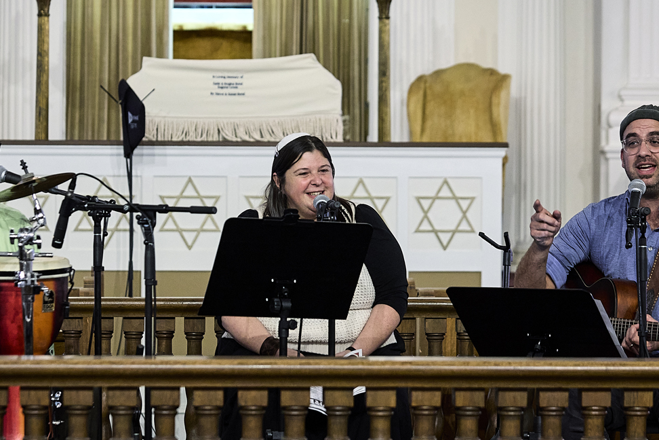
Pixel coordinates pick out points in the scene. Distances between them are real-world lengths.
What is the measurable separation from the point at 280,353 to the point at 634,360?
3.30ft

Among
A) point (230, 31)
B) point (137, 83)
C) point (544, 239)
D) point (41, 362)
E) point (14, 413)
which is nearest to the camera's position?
point (41, 362)

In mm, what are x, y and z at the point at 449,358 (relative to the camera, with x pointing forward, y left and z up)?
(2521, -283, -325)

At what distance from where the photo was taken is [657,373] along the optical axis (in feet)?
8.25

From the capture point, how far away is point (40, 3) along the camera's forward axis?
7.29 meters

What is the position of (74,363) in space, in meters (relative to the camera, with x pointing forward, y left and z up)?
(2.42, 0.58, -0.33)

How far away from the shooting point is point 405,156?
691cm

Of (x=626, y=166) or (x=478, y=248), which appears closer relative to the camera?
(x=626, y=166)

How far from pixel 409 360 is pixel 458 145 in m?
4.48

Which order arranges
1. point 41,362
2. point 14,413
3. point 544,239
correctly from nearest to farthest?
point 41,362 < point 14,413 < point 544,239

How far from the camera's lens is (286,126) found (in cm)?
836

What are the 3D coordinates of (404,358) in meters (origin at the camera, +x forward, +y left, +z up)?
(2.51, -0.18, -0.33)

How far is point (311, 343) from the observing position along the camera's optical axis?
141 inches

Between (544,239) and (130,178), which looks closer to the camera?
(544,239)

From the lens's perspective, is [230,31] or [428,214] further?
[230,31]

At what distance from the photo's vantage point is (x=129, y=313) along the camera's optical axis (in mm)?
3928

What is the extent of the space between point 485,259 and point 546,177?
2.51m

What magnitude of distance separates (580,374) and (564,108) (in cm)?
703

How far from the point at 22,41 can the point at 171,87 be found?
1.59 metres

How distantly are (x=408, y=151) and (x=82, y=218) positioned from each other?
6.93ft

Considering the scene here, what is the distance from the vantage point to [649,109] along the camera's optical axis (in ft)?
12.7

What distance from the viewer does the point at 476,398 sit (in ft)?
8.37

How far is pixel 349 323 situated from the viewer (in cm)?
361
